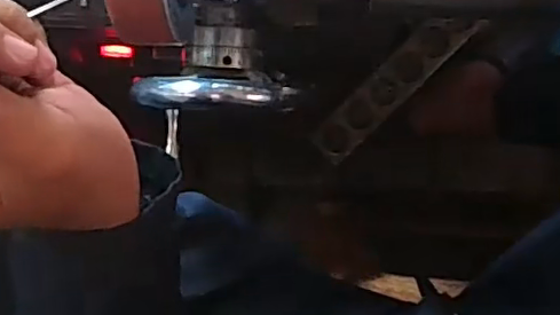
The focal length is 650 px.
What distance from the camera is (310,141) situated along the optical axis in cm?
89.1

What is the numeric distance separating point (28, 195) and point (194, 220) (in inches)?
9.58

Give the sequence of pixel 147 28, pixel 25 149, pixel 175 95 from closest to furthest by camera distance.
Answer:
pixel 25 149, pixel 147 28, pixel 175 95

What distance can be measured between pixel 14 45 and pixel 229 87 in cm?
24.6

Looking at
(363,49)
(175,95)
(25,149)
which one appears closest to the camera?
(25,149)

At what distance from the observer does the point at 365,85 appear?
0.85m

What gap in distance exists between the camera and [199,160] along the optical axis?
91.2 cm

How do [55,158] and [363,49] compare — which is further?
[363,49]

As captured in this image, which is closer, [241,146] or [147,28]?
[147,28]

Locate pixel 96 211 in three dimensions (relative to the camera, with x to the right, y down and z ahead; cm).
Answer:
(-7.4, 2.2, 26.5)

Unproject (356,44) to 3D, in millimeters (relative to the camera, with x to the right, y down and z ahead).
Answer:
(97, -143, 825)

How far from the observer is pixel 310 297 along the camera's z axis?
483 millimetres

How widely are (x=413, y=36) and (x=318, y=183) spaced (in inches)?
9.28

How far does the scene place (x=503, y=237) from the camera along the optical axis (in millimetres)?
712

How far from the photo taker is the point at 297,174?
0.91 meters

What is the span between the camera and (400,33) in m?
0.82

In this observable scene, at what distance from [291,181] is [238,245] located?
0.43 meters

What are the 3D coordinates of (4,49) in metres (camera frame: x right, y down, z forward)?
(-0.092, -0.036, 0.222)

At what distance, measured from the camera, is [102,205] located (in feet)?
0.87

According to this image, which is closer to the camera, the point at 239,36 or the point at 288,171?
the point at 239,36

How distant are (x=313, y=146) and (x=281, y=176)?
6.4 cm

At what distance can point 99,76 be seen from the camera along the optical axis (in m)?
0.69

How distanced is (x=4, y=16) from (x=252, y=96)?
250mm
